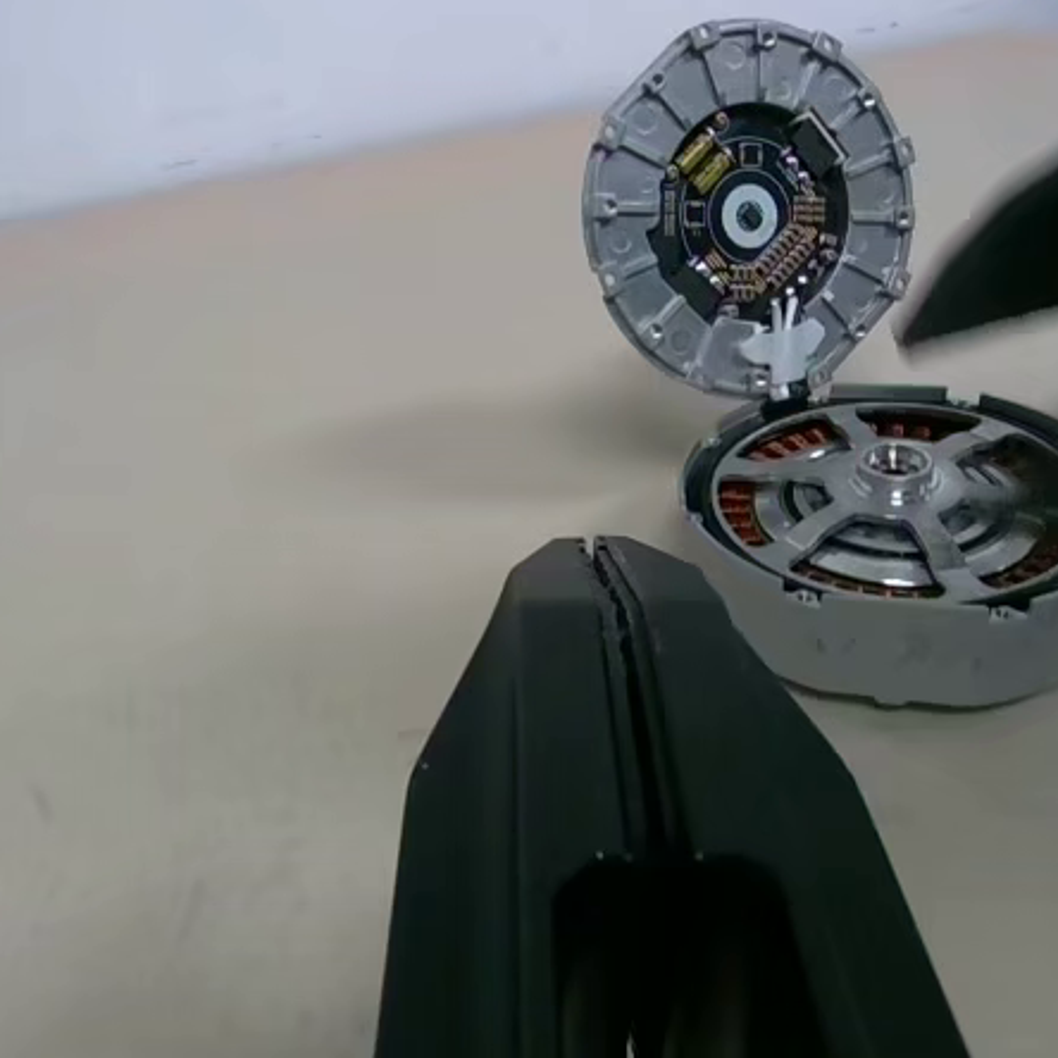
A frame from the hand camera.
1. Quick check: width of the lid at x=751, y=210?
88 mm
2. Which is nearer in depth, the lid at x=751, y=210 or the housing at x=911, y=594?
the housing
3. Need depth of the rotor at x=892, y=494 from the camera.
210 mm
